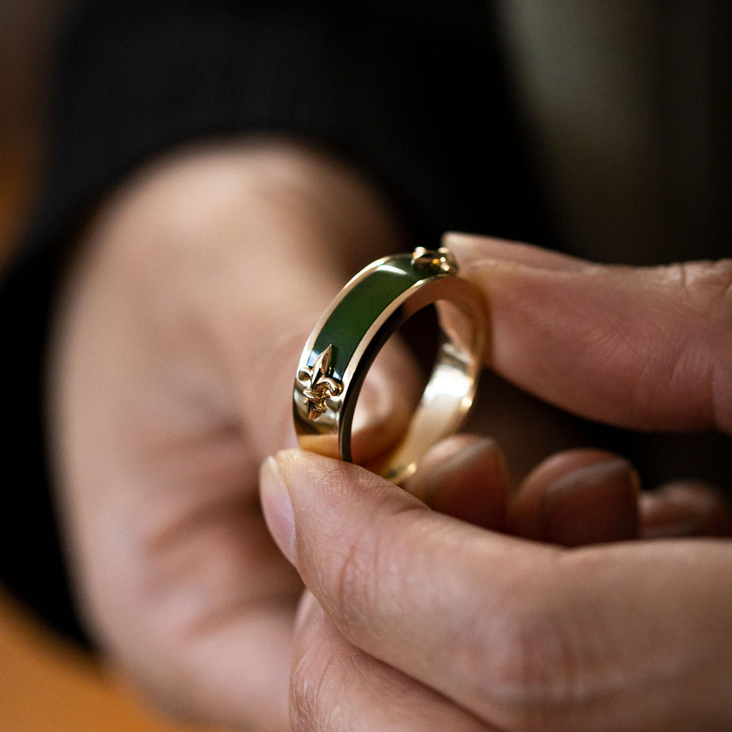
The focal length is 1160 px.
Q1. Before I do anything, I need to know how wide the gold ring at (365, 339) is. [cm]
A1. 2.0

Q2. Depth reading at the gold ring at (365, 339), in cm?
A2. 9.7

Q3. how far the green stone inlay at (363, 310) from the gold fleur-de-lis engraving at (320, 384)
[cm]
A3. 0.7

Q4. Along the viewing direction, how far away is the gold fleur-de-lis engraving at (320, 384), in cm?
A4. 9.8

